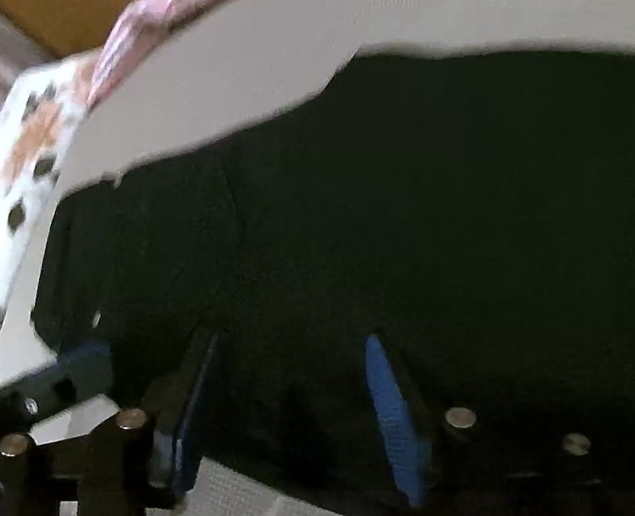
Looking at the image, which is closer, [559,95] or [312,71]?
[559,95]

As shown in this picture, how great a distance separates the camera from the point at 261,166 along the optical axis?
229 millimetres

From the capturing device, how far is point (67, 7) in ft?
2.323

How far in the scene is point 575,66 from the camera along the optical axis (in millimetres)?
158

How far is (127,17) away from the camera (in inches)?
19.10

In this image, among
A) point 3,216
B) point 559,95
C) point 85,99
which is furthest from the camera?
point 85,99

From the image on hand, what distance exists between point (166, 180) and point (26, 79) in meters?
0.815

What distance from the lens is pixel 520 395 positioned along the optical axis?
0.395 ft

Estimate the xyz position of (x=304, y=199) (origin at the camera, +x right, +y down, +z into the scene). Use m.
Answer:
(-0.006, -0.029, 0.205)

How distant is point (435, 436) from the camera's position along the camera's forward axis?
7.4cm

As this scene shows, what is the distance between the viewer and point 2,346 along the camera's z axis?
44.8 centimetres

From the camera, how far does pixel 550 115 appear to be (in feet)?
0.519

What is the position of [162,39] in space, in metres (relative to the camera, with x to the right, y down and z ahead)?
(-0.241, -0.341, 0.542)

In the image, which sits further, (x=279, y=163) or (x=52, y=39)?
(x=52, y=39)

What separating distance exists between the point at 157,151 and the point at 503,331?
0.356 metres

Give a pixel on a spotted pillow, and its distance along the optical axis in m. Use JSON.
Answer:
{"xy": [16, 184], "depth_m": 0.558}

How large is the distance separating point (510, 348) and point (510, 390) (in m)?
0.016

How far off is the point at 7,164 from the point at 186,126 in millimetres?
518

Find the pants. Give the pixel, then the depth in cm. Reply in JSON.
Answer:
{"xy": [493, 217], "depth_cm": 15.4}
